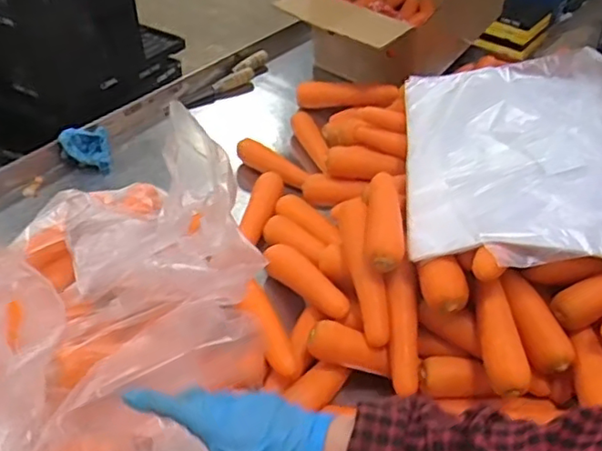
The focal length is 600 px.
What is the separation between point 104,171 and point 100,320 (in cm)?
37.6

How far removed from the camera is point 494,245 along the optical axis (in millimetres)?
606

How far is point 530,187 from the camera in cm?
65.9

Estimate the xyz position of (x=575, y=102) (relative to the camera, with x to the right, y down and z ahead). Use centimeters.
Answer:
(36.2, -16.2, 77.5)

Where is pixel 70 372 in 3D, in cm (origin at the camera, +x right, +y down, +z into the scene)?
(-21.6, 14.0, 57.4)

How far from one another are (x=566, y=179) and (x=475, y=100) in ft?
0.62

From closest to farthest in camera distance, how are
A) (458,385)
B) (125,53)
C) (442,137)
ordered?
(458,385) → (442,137) → (125,53)

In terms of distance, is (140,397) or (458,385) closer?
(140,397)

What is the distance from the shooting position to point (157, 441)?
21.71 inches

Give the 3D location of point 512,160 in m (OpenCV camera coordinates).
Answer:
(0.253, -0.077, 0.705)

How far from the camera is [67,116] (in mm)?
1772

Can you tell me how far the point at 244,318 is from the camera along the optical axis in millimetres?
579

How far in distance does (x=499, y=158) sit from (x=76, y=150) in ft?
2.06

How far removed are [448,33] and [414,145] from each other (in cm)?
61.5

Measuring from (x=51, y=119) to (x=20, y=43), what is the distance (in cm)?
21.3

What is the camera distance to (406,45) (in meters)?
1.09

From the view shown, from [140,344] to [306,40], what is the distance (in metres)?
0.88

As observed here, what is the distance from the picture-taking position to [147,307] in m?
0.63

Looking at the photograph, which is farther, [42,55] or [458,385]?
[42,55]

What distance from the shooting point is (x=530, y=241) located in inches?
24.15

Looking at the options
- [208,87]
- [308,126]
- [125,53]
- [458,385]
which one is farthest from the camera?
[125,53]

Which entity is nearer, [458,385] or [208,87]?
[458,385]

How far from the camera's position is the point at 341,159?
870 millimetres
